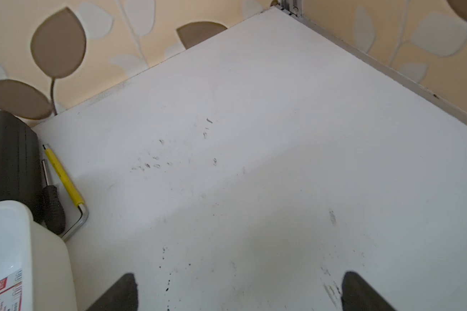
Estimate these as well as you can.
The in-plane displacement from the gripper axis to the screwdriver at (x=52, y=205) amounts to 22.8 centimetres left and 9.9 centimetres down.
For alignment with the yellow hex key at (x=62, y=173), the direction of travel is left.
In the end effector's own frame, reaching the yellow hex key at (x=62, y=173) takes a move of 24.5 centimetres left, 8.6 centimetres down and 22.1 centimetres forward.
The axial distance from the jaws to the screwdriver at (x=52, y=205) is 17.1 centimetres.
